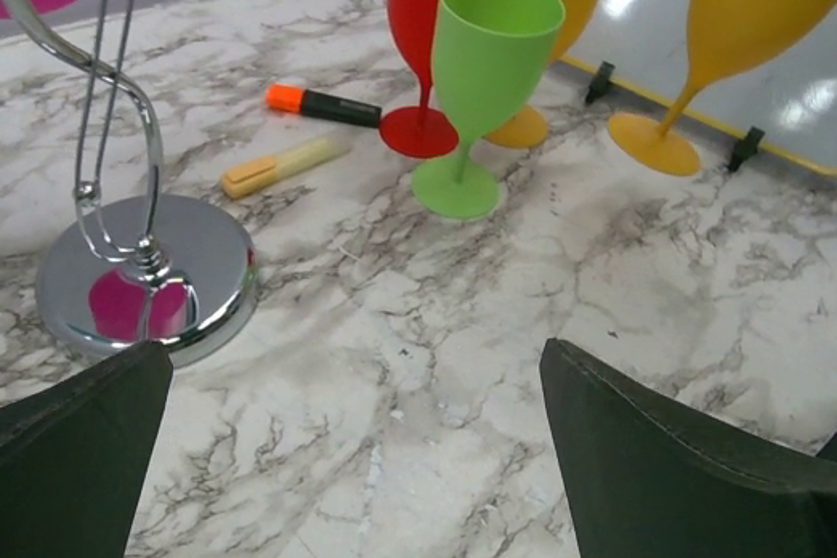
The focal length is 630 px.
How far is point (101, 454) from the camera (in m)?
0.11
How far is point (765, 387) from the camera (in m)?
0.43
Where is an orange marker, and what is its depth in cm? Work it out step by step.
Position in the image: (291, 98)
Endpoints: (266, 94), (380, 116)
Size in pixels = sqrt((380 - 266)^2 + (116 - 94)^2) = 116 px
Real size: about 10.5 cm
Distance from the camera = focal length * real size / size in pixels = 630 * 10.5 / 116 = 57.0 cm
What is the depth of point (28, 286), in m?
0.43
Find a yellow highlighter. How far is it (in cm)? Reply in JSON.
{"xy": [244, 178], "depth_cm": 49.6}
